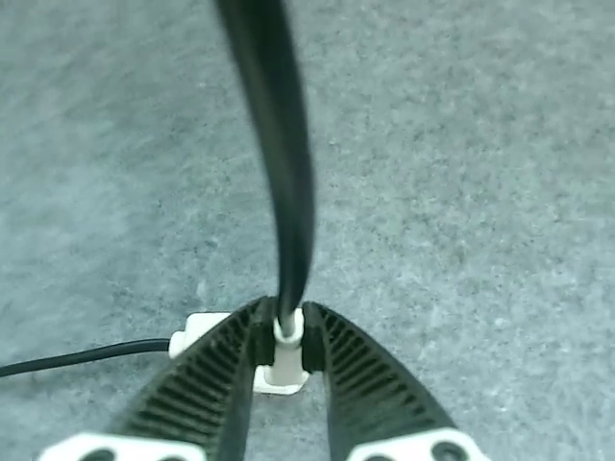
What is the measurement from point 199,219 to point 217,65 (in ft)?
0.281

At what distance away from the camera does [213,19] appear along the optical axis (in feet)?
0.787

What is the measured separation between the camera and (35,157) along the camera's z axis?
0.747ft

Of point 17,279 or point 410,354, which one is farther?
point 17,279

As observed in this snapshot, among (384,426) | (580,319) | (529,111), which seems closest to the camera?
(384,426)

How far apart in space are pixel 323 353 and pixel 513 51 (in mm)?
187

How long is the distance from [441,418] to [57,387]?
7.20 inches

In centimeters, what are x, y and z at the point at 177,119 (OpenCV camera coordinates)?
(-7.3, -5.8, 22.5)

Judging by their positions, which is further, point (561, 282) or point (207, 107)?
point (207, 107)

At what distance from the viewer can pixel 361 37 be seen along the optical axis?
0.227 meters

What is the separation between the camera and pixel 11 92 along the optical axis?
0.240 meters

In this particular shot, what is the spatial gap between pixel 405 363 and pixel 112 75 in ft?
0.693

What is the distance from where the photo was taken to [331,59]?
22.5cm

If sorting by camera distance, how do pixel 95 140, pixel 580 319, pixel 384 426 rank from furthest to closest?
pixel 95 140 → pixel 580 319 → pixel 384 426

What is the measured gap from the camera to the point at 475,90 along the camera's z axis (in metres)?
0.212

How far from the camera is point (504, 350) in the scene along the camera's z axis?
0.588 feet

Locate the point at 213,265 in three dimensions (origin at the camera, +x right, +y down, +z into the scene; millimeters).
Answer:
(-49, 16, 201)

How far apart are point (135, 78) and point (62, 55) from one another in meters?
0.049

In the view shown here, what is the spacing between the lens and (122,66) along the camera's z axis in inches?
9.34

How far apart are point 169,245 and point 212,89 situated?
0.085 metres

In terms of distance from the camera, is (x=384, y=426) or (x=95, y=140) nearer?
(x=384, y=426)

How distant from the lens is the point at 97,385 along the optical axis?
19.3cm

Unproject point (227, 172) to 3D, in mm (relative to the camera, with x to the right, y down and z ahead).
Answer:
(-45, -29, 214)
